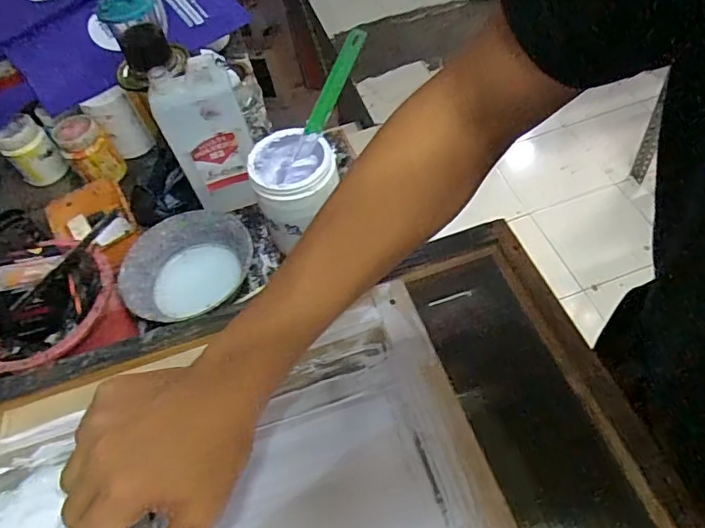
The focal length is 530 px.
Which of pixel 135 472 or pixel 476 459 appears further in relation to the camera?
pixel 476 459

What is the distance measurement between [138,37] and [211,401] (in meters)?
0.610

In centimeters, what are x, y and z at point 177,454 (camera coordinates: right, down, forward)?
(-9.7, 10.6, 30.7)

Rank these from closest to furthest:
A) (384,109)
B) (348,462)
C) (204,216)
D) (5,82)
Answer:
(348,462), (204,216), (5,82), (384,109)

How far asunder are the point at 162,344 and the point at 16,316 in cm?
20.5

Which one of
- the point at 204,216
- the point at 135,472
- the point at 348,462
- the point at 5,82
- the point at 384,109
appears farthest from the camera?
the point at 384,109

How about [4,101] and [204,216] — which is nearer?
[204,216]

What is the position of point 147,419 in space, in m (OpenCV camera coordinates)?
(-0.114, 0.086, 0.305)

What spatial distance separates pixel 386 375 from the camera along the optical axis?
433mm

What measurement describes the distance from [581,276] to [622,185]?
14.46 inches

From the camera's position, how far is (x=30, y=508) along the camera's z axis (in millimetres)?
404

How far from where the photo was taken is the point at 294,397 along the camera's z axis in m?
0.431

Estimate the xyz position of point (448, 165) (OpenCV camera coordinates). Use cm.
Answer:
(6.2, -6.3, 33.3)

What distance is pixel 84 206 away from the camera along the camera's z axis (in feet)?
2.528

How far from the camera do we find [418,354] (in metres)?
0.402

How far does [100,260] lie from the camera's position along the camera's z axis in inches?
22.26

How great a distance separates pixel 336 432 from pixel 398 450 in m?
0.049

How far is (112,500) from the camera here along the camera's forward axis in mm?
287

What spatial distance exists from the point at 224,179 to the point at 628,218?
4.406 ft

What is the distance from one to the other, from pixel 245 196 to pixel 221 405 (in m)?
0.462

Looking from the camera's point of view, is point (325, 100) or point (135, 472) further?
point (325, 100)

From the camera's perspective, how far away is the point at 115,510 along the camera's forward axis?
0.942 feet

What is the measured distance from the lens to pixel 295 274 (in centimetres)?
33.5
